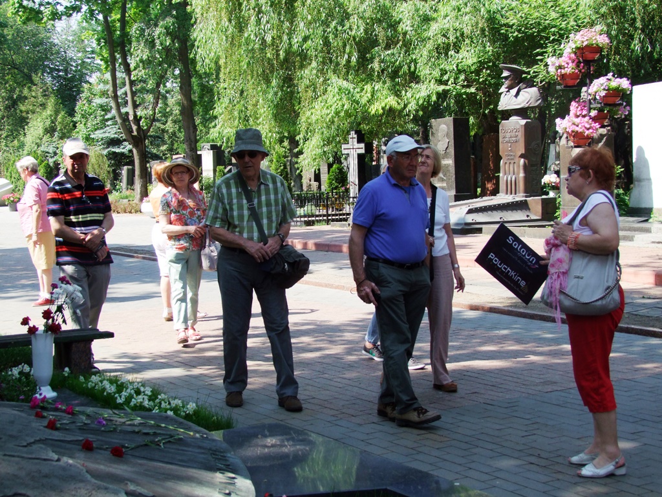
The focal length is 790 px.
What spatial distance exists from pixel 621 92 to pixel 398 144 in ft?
51.3

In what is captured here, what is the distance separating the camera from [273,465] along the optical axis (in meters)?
4.05

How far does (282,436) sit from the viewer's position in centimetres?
460

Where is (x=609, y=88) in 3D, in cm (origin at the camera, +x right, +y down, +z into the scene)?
(662, -380, 1869)

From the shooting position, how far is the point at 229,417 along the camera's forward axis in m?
5.07

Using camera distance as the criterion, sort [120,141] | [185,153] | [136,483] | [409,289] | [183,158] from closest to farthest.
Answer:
1. [136,483]
2. [409,289]
3. [183,158]
4. [185,153]
5. [120,141]

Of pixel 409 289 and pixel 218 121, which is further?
pixel 218 121

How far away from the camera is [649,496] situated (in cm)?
390

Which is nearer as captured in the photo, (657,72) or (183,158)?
(183,158)

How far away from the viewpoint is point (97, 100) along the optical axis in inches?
2101

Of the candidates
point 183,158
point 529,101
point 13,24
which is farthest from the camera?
point 13,24

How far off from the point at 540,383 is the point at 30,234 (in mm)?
7429

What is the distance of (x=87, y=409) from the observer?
3469mm

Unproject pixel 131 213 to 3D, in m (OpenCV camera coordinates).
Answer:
(-9.49, -1.65, 37.47)

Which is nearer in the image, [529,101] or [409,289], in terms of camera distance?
[409,289]

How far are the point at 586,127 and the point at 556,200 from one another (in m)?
2.99

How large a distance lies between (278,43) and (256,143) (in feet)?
70.8

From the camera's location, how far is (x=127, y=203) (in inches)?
1508

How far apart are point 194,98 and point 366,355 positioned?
40.3 metres

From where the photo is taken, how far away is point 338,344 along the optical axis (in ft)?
26.1

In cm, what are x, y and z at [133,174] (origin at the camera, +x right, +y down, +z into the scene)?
(-1248, -468, 4975)

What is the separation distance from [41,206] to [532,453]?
7.96 m

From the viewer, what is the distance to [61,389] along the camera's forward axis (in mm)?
5770
